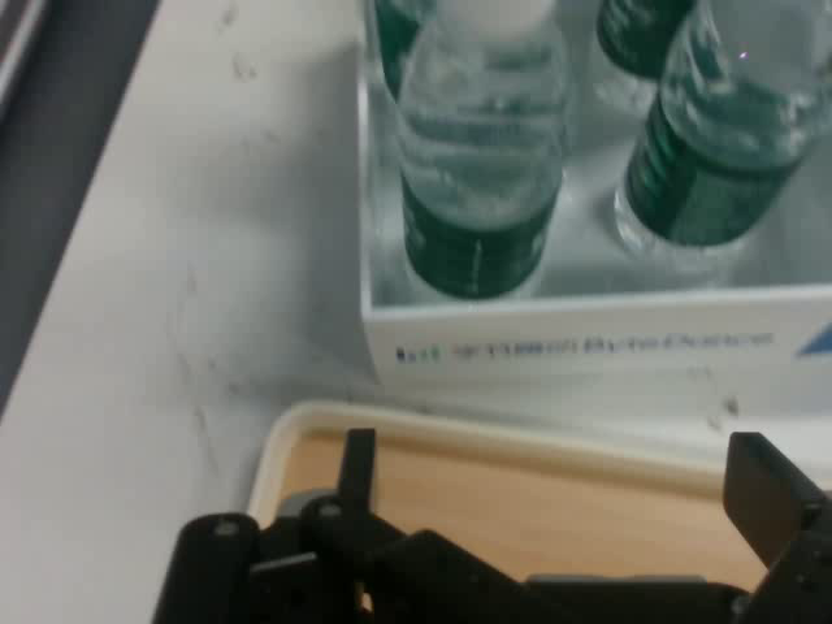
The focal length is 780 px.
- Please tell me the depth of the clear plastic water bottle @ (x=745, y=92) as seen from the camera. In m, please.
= 0.258
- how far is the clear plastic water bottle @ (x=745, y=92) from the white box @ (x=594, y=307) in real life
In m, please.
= 0.086
